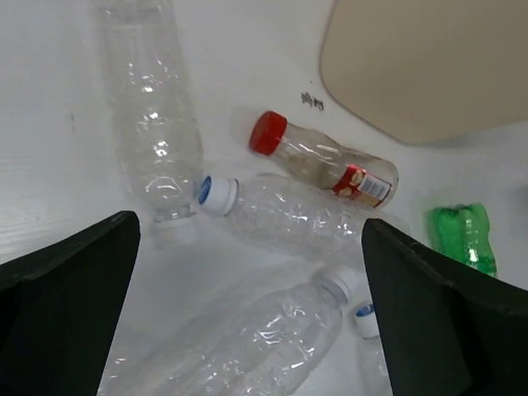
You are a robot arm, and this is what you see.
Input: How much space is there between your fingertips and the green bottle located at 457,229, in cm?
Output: Distance is 37.9 cm.
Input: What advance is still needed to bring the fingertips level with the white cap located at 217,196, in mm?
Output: 111 mm more.
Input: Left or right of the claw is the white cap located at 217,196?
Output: It's left for the white cap located at 217,196.
